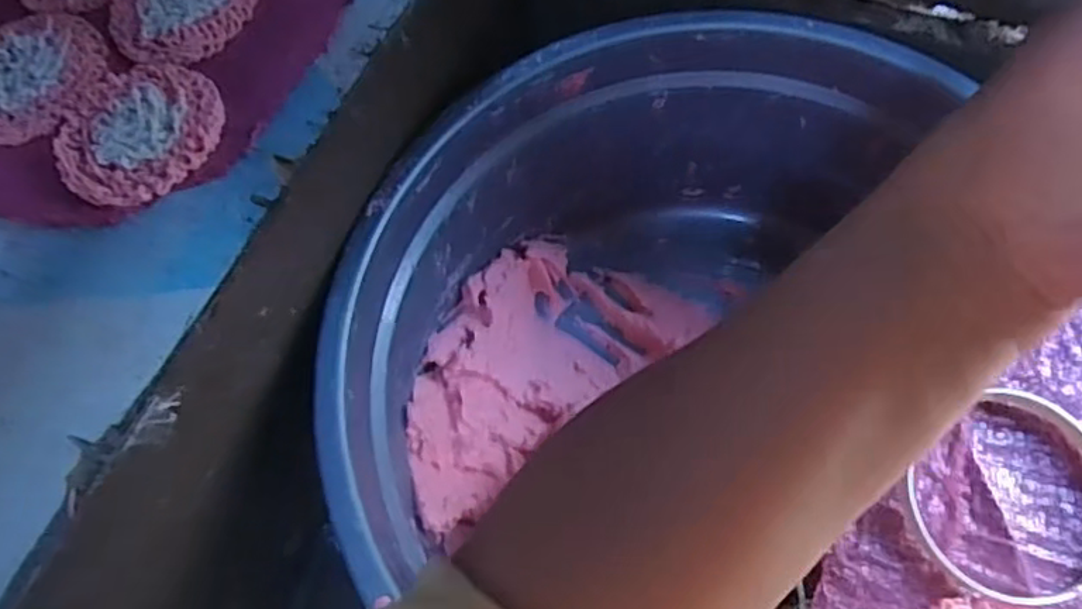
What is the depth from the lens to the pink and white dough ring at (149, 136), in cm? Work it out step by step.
Opposite edges: (53, 137), (221, 136)
Real span parallel to the image plane ≈ 8.4 cm
Span in the image = √((221 - 53)² + (137 - 136)²) = 168 px
Focal length ≈ 780 px
Distance from the camera = focal length × real span / span in the image = 780 × 8.4 / 168 = 39.0 cm
